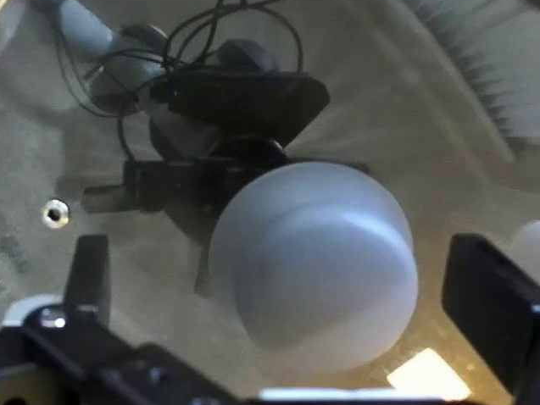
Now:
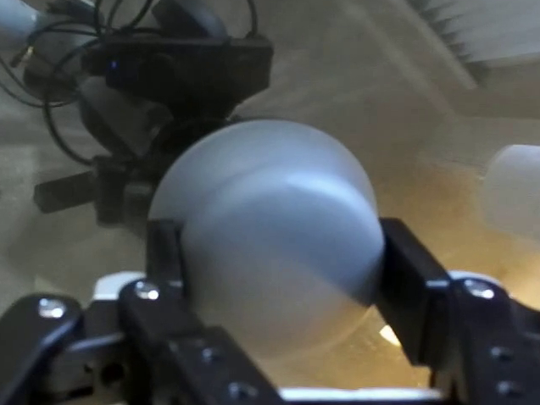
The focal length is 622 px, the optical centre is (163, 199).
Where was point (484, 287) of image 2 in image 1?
moved
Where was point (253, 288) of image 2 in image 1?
[294, 300]
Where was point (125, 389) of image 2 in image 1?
on the gripper
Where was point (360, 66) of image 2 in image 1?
[409, 126]
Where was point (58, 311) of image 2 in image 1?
on the gripper
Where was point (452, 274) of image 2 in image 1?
moved
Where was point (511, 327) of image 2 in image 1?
on the gripper
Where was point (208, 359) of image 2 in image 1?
on the gripper
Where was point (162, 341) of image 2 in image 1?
on the gripper
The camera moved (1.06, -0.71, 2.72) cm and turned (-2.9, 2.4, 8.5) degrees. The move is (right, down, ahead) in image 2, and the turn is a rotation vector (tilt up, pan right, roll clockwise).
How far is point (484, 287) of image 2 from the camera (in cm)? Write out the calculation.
In image 1: it moved, so can't triangulate
Depth ≈ 12.6 cm
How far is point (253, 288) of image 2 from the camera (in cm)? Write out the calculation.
In image 1: (294, 300)
Lens distortion: small
Corrected for the turn = (294, 300) rotated by (2.9, -2.4, -8.5) degrees = (277, 249)
Parallax in y = 249 − 288 = -39 px
Pixels from centre = 249 − 199 = 50 px
Depth = (focal length × move down − pixels from centre × move ahead) ÷ parallax = (622 × (-0.71) − 50 × 2.72) ÷ (-39) = (-441.62 − 136) ÷ (-39) = -577.62 ÷ (-39) = 14.8 cm
